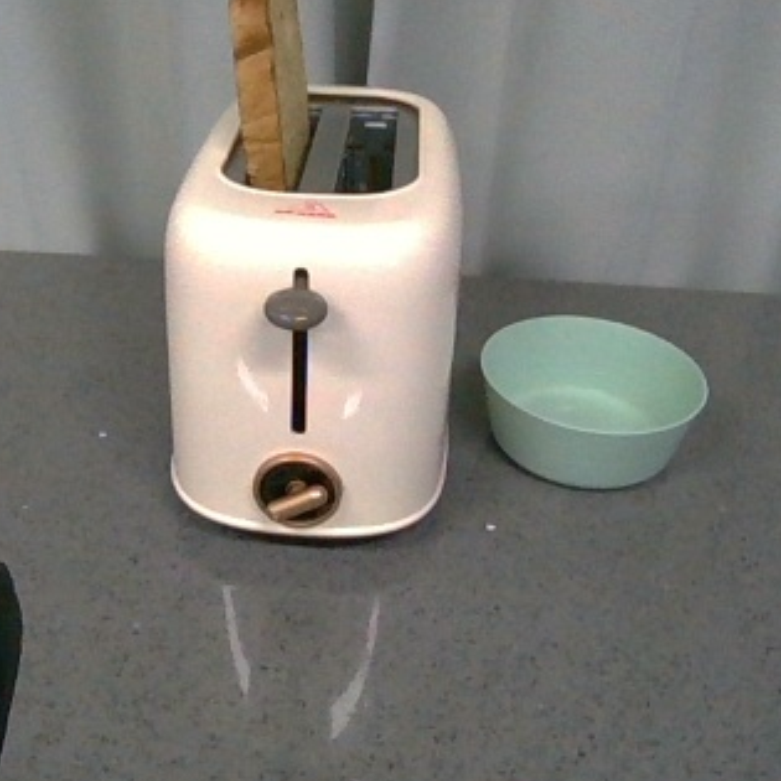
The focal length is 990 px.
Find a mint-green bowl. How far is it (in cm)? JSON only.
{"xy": [596, 400], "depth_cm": 58.3}
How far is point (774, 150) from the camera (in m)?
0.68
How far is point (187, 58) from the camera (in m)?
0.65
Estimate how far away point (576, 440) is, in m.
0.49
